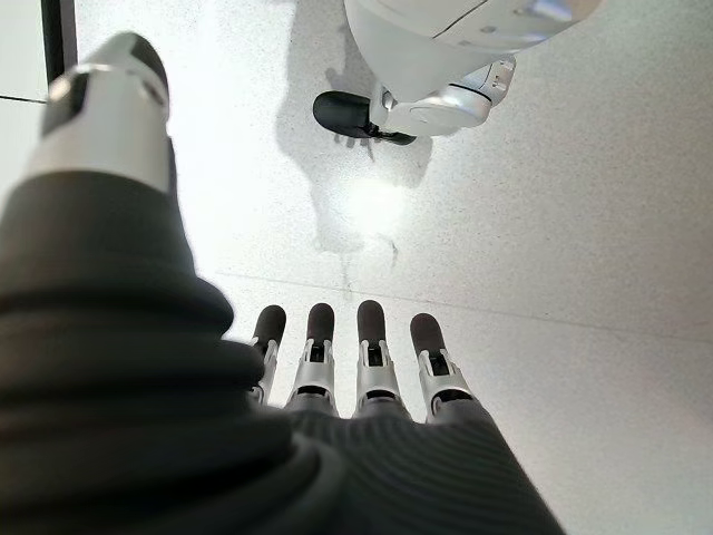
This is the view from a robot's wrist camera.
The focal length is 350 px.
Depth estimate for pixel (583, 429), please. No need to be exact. Its depth is about 31 inches.
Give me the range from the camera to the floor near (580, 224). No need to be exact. Approximately 26 inches.
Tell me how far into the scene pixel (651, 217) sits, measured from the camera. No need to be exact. The depth is 26 inches.
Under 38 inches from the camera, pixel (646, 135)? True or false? True.
